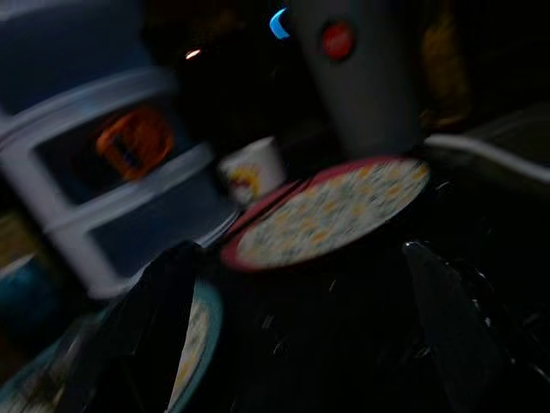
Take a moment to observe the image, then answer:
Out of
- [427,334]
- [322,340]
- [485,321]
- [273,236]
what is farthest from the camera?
[273,236]

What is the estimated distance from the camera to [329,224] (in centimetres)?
32.3

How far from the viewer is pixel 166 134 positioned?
0.433m

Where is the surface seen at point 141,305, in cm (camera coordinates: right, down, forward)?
(-2.9, 2.1, 7.4)

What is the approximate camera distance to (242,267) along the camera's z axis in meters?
0.309

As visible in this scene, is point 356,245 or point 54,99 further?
point 54,99

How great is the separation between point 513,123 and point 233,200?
391mm

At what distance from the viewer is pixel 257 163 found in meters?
0.478

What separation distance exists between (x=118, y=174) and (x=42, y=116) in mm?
95

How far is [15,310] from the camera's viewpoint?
0.456 meters

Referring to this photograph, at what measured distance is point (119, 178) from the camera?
405 mm

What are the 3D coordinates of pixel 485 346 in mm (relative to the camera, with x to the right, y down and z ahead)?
(40, 27, 68)

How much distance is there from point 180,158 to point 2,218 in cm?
30.3

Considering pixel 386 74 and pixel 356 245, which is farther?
pixel 386 74

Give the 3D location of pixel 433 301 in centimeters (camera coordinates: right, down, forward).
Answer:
(3.9, 2.4, 9.0)

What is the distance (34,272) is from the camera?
0.486 m

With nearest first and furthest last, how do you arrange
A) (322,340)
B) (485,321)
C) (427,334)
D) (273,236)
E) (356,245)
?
(485,321)
(427,334)
(322,340)
(356,245)
(273,236)

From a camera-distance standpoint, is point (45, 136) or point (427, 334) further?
point (45, 136)

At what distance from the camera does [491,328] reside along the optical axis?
0.068m

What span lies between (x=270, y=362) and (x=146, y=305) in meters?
0.136

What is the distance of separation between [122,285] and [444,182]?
371 mm

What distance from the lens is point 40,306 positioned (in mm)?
479

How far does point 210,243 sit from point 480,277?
1.244ft
